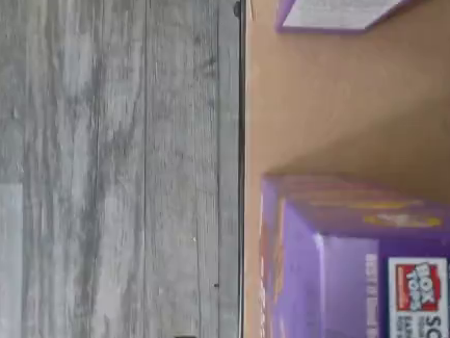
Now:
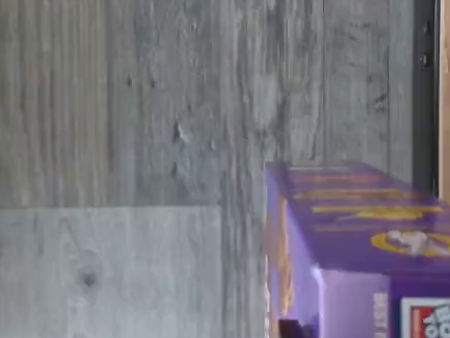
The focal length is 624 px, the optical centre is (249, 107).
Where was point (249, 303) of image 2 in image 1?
[55, 296]
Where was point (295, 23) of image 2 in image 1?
out of view
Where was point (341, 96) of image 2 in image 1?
[165, 59]
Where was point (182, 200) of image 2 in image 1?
out of view
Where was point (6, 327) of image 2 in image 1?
out of view
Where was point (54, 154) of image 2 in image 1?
out of view
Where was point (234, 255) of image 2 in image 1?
[38, 240]
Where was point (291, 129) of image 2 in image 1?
[107, 96]
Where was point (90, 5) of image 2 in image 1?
out of view
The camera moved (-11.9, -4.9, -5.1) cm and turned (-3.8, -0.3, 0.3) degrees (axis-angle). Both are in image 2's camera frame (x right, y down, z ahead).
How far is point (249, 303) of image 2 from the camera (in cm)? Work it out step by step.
In image 1: (55, 296)
Lens distortion: small
With the camera's turn undone = (55, 296) rotated by (3.8, 0.3, -0.3) degrees = (63, 252)
Disparity in x = 63 − 249 = -186 px
Pixels from centre = 63 − 249 = -186 px
Depth = (focal length × move right − pixels from centre × move ahead) ÷ disparity = (624 × (-11.9) − (-186) × (-5.1)) ÷ (-186) = (-7425.6 − 948.6) ÷ (-186) = -8374.2 ÷ (-186) = 45.0 cm
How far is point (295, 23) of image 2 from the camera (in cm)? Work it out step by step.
In image 1: out of view, so can't triangulate
Depth ≈ 44.9 cm
